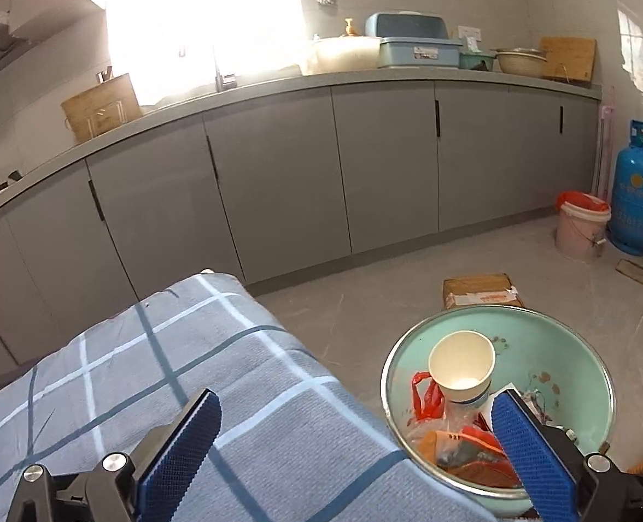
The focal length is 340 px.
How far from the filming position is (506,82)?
1.13 m

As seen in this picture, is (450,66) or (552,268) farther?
(450,66)

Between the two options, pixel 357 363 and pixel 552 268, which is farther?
pixel 552 268

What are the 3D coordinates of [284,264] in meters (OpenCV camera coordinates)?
(-0.140, 0.010, 1.261)

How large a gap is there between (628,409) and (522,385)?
0.66 meters

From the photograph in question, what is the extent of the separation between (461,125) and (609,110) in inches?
36.67

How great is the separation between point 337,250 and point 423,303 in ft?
1.27

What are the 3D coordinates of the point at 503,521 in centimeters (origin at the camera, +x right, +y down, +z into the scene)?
(10.9, 15.9, 13.8)

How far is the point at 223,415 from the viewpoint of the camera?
260mm

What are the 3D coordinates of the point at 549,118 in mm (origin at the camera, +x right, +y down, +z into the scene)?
(1084, -746, 1272)

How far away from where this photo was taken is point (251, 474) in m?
0.21

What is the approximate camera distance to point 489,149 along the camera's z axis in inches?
50.08

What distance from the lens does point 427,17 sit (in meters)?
1.26

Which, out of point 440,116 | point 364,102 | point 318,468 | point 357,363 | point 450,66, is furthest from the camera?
point 450,66

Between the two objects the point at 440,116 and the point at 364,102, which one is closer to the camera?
the point at 364,102

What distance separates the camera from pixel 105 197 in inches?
37.44

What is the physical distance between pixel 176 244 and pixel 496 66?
1681 millimetres

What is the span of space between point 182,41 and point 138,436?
4.446ft

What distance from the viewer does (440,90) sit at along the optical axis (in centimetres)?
110.5

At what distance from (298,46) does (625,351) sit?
6.008 ft

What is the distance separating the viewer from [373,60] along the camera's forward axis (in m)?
1.04

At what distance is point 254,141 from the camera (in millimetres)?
1034

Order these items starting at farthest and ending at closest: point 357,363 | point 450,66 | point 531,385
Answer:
point 450,66 > point 357,363 > point 531,385
